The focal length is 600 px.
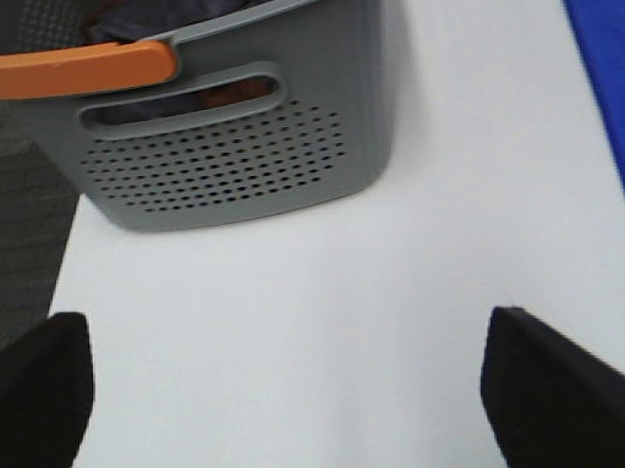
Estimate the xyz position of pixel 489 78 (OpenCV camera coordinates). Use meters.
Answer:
(0.142, -0.125, 0.487)

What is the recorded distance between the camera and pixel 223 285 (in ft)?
1.405

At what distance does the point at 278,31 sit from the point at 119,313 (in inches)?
9.46

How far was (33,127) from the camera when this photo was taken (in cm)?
34.8

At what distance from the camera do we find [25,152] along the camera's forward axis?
152.7 centimetres

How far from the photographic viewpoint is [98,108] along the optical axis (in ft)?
1.132

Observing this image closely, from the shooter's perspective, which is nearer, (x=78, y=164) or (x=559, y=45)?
(x=78, y=164)

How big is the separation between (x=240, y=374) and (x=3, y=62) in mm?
229

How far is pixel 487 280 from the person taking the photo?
39.7 centimetres

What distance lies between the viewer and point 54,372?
3.99 inches

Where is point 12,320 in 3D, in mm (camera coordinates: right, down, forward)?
(-627, 181, 1262)

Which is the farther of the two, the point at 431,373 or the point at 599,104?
the point at 599,104

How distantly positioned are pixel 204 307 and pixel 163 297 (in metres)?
0.034

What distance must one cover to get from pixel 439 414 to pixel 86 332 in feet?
0.923

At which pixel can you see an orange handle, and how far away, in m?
[32,61], 0.298 m

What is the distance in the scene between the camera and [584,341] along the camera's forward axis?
36.7 cm

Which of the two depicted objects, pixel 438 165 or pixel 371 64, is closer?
pixel 371 64

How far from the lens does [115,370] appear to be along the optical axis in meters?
0.409
